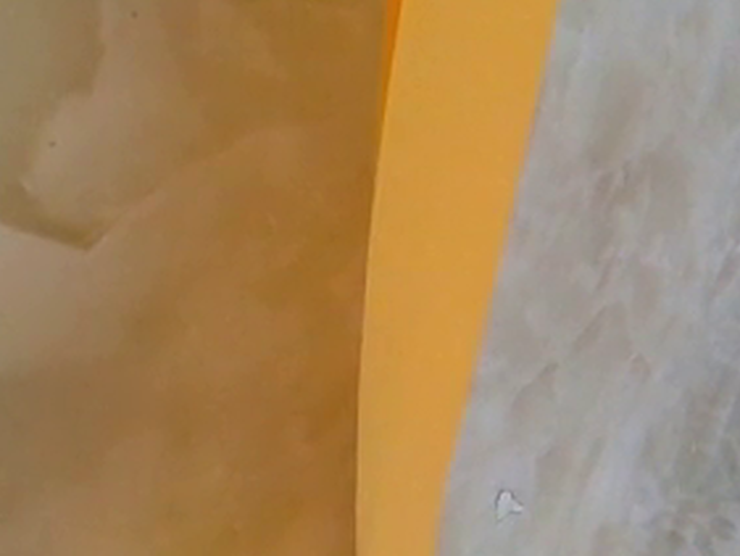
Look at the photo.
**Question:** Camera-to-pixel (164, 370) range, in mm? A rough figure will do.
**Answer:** 115 mm

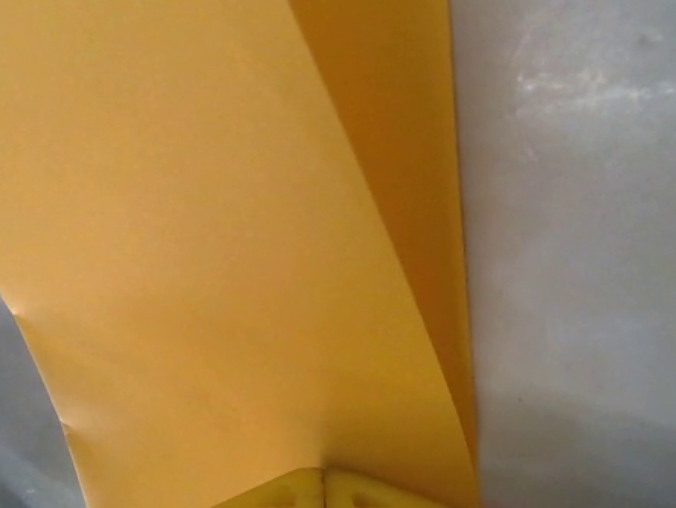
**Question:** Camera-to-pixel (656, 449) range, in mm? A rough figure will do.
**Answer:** 63 mm

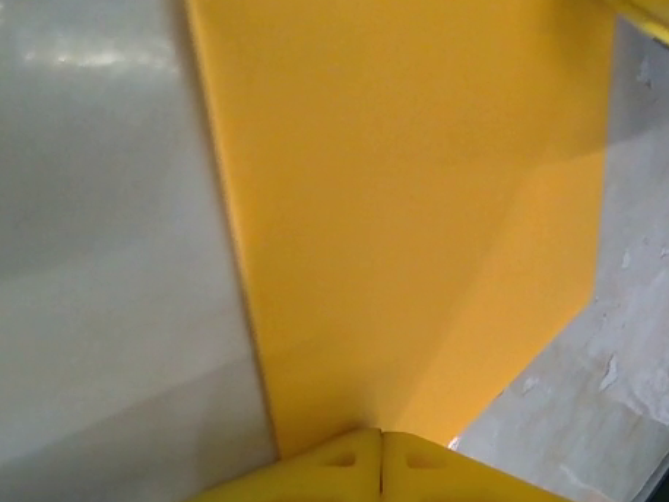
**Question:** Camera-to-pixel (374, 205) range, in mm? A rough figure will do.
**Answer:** 80 mm

